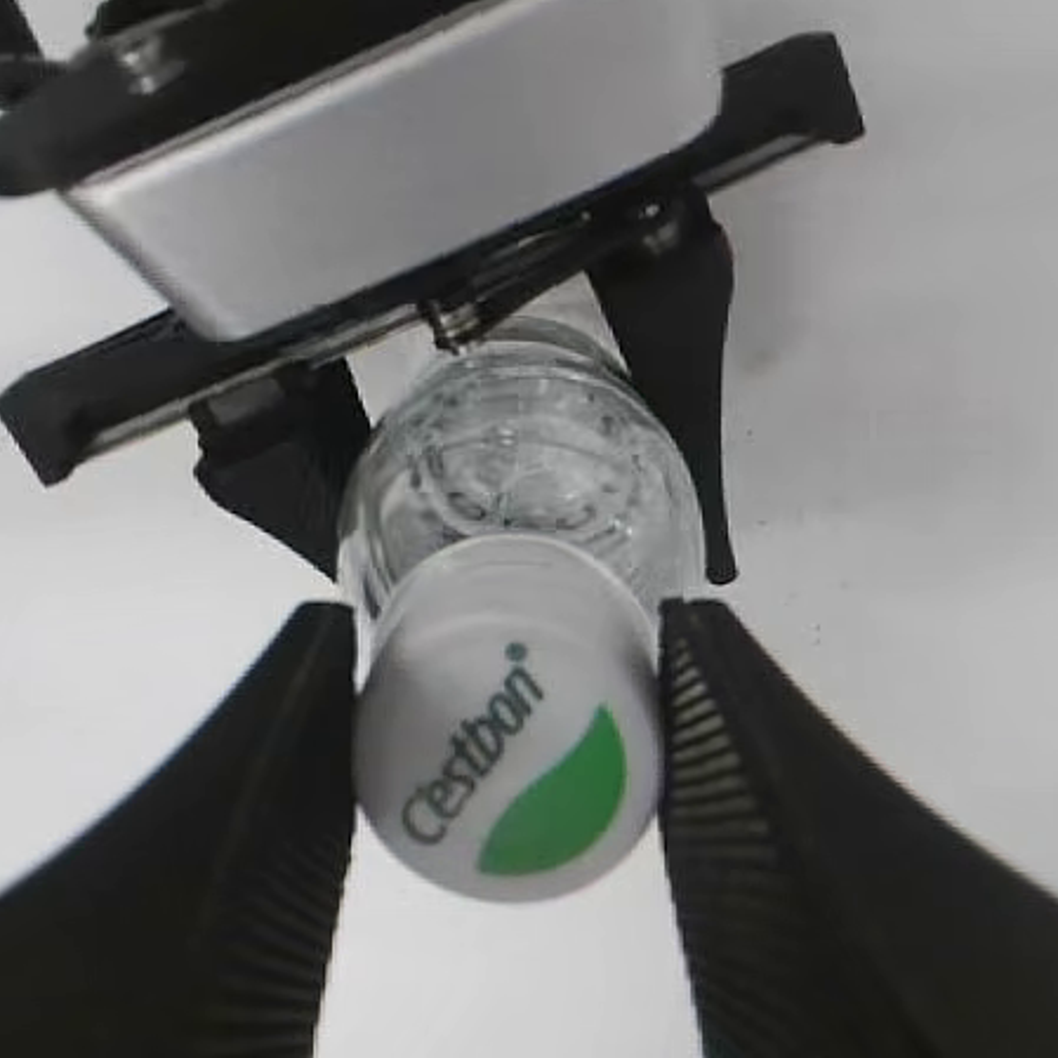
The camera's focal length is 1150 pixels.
A grasp on the white cap requires a jaw opening of about 28 millimeters.
The bottle at (510, 658) and the white cap at (510, 752) sit about 9 millimeters from each other.
